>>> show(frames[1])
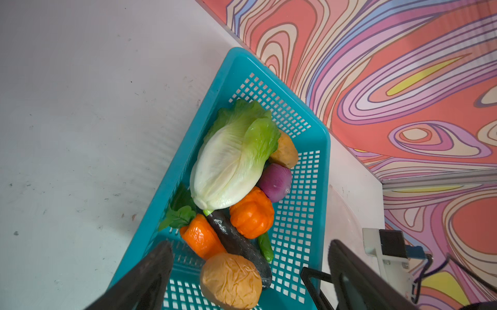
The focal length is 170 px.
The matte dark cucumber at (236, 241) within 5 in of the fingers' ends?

No

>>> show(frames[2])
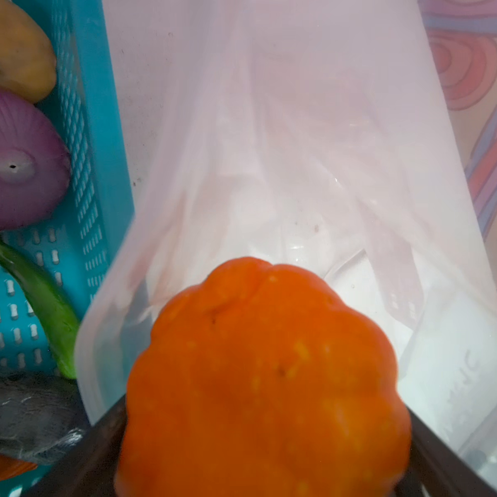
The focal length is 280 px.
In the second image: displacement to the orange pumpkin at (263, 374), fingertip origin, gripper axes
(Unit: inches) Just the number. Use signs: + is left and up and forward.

-0.1, 1.4, -0.7

